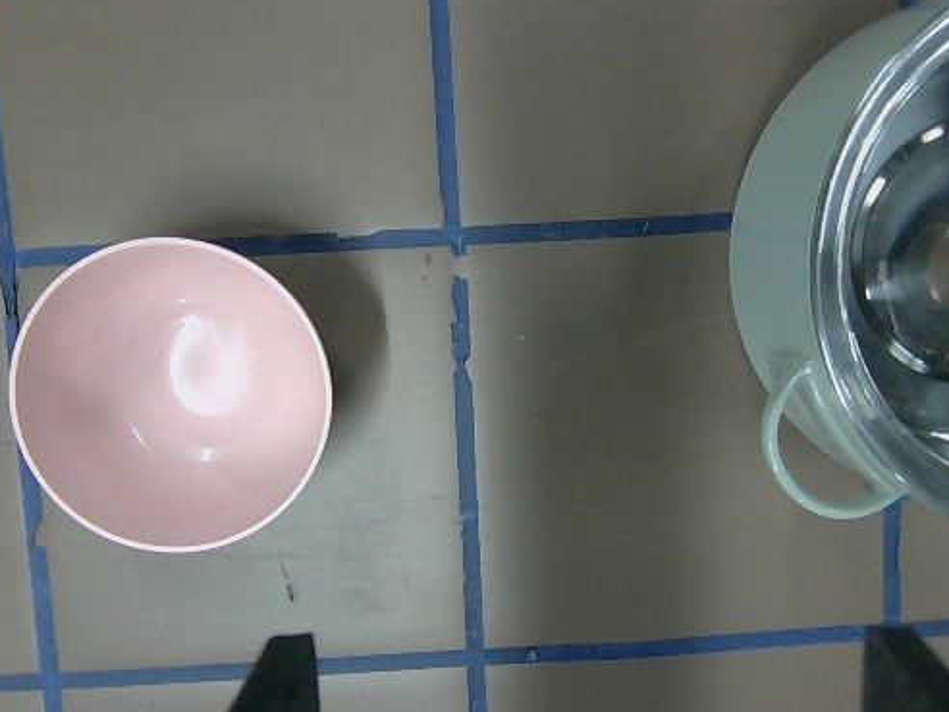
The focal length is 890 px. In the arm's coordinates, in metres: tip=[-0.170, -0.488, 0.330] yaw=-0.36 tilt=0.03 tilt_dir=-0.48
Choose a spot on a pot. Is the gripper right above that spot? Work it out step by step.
Pot: pixel (930, 215)
Going straight down, the gripper lands at: (517, 371)
Offset right in the picture ≈ 0.207 m
Offset up in the picture ≈ 0.083 m
Picture right, in the arm's axes = (cos(yaw), sin(yaw)) = (cos(-0.36), sin(-0.36)) = (0.936, -0.352)
Picture up, in the arm's axes = (-sin(yaw), cos(yaw)) = (0.352, 0.936)
Move = offset right × picture right + offset up × picture up = 0.207 × (0.936, -0.352) + 0.083 × (0.352, 0.936) = (0.223, 0.005) m
New position = tip + move = (-0.170, -0.488) + (0.223, 0.005) = (0.053, -0.483) m
Distance to move = √(0.223² + 0.005²) = 0.223 m
Lined up (within 0.02 m)? 0.223 ≥ 0.02, so no
